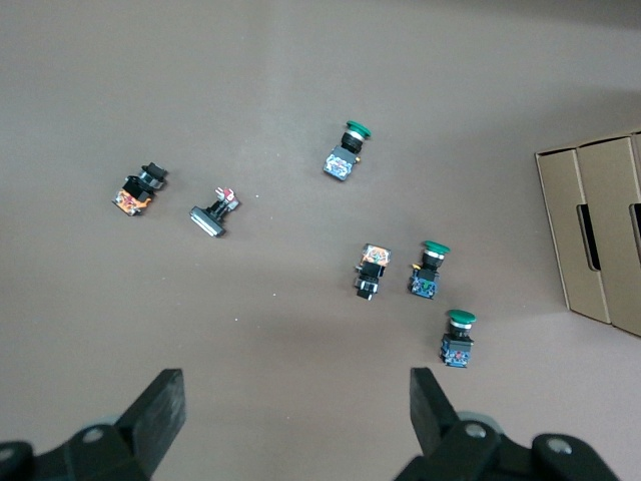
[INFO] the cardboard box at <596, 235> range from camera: 48.5cm.
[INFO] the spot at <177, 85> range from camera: 54.4cm.
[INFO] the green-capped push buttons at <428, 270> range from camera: 55.2cm.
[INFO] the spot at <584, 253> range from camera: 51.5cm.
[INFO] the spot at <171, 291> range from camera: 56.6cm.
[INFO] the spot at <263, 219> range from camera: 56.2cm.
